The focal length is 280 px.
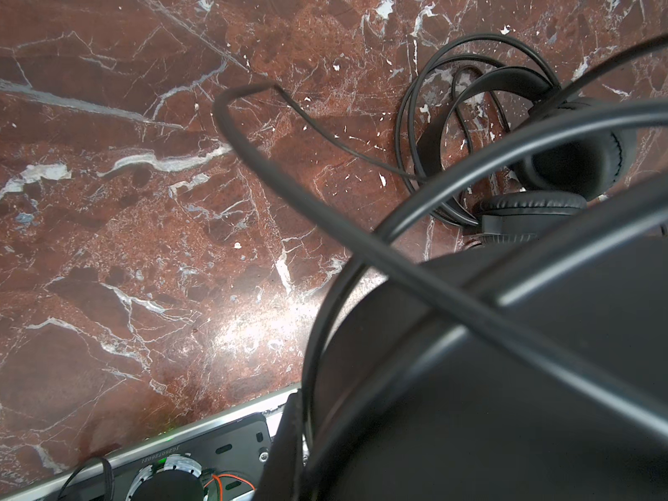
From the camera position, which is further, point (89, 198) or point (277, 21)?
point (277, 21)

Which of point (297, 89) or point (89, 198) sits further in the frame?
point (297, 89)

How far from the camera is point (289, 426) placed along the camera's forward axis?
7.8cm

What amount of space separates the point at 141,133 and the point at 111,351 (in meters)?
0.181

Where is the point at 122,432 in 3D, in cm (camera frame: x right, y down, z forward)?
(-19.7, 15.8, 24.7)

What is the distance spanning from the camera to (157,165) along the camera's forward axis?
9.16 inches

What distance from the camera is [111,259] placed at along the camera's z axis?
0.228 meters

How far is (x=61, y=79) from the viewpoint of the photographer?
0.203m

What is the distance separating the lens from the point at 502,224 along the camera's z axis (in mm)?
289

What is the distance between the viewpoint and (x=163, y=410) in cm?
25.7

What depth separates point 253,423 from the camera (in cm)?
28.0

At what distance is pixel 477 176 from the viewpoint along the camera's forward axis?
7.0cm

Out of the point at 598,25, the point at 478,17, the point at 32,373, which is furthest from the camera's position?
the point at 598,25

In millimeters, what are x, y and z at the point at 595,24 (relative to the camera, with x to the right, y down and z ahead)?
(342, -277, 394)

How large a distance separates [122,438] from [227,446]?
95mm

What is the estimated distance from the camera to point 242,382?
0.922ft

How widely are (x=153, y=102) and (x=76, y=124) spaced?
0.198ft

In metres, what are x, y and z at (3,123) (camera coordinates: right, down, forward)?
(-0.250, -0.090, 0.193)

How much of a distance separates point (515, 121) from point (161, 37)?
0.397 m

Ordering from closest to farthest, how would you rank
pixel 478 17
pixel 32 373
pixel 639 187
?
pixel 639 187
pixel 32 373
pixel 478 17

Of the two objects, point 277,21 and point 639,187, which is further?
point 277,21

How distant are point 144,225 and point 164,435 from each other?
0.622ft

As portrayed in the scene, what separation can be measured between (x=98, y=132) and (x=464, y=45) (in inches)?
14.91
